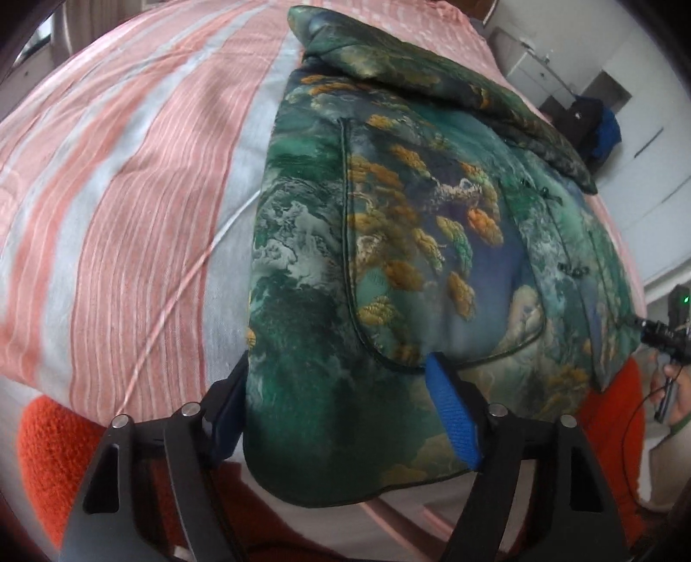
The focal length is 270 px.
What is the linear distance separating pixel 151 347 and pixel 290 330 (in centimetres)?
7.6

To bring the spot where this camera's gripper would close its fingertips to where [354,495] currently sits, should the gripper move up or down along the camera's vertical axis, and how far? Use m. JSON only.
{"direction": "down", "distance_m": 0.046}

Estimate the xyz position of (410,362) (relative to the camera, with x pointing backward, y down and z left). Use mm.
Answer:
(-104, 31, -27)

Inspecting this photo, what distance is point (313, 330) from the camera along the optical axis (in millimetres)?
91

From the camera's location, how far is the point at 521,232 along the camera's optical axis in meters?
0.17

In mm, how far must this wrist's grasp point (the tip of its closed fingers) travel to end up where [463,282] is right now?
74

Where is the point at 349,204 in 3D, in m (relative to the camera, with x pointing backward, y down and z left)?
(-0.116, -0.037, -0.003)

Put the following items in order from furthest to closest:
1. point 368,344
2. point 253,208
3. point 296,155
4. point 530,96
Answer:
point 530,96
point 253,208
point 296,155
point 368,344

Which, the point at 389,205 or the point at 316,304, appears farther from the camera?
the point at 389,205

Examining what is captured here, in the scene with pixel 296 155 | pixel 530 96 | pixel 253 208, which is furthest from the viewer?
pixel 530 96

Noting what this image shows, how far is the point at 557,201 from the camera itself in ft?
0.76

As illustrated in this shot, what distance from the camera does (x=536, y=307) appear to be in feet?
0.47

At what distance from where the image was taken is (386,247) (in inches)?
4.60

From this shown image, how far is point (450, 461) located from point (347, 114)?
7.91 inches

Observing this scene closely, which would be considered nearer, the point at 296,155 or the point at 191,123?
the point at 296,155

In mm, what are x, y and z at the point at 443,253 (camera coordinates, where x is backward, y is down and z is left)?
(-132, -17, -53)

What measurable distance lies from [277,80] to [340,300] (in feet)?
0.79

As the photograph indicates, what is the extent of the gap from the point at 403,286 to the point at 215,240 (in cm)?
9.8

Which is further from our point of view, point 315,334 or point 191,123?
point 191,123

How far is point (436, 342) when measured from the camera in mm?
112

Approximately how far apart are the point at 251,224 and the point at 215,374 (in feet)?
0.27

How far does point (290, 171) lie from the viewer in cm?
11.5

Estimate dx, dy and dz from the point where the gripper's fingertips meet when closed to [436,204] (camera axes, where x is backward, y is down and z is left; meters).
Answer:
(-0.015, -0.083, -0.055)

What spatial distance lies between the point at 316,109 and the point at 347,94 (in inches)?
1.52

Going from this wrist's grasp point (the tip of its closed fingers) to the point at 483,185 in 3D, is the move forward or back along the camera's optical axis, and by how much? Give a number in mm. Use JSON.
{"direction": "forward", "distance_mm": 43}

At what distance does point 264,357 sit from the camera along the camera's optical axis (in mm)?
84

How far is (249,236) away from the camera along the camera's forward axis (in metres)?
0.14
